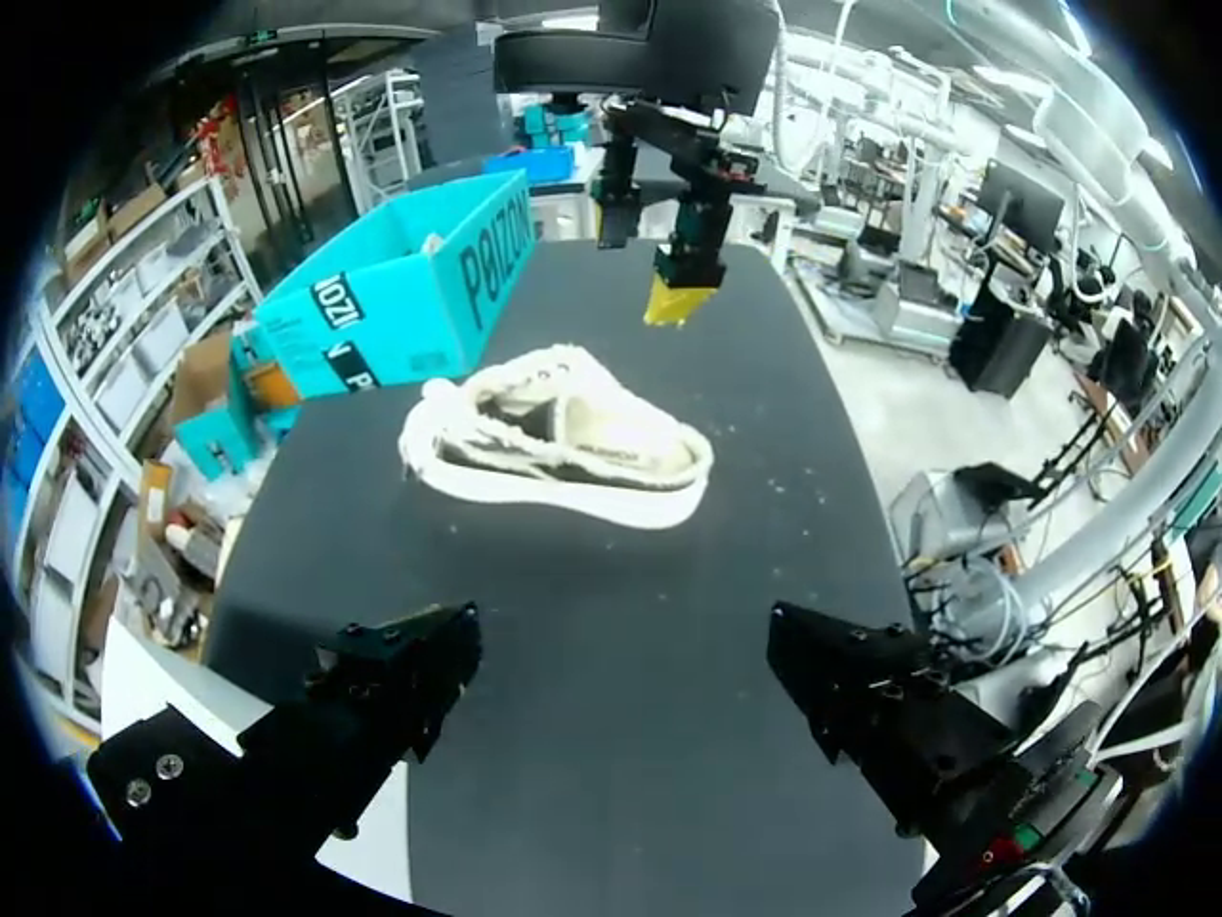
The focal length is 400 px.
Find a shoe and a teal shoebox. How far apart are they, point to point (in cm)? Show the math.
Shoe: pixel (541, 428), depth ≈ 30.6 cm
Teal shoebox: pixel (396, 304), depth ≈ 33.4 cm
Gap in the image plane ≈ 21.7 cm
Depth gap = 33.4 − 30.6 = 2.8 cm
Total distance = √(gap in the image plane² + depth gap²) = √(21.7² + 2.8²) = 21.9 cm
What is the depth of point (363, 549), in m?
0.296
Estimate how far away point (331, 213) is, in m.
2.133
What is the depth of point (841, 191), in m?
2.878
